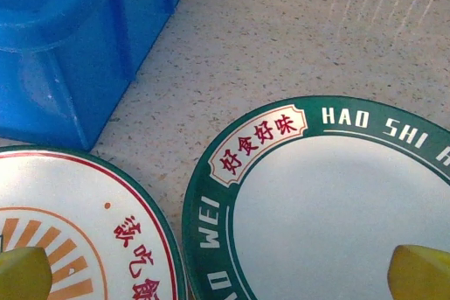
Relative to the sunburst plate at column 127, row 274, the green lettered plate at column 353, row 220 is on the right in the image.
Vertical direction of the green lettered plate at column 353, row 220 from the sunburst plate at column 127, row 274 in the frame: up
